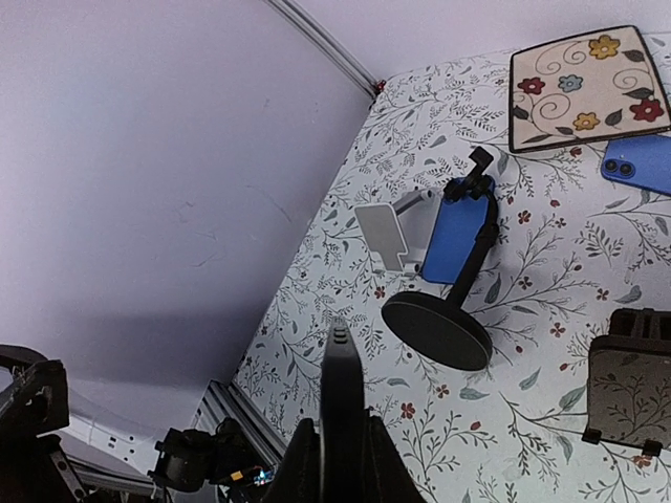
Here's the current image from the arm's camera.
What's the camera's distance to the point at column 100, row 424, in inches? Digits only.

14.0

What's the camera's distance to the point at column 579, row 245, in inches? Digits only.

11.8

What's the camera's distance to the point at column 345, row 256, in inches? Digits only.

21.7

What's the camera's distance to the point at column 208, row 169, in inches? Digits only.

23.9

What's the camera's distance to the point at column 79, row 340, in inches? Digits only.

19.8

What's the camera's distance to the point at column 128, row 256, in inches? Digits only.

21.4

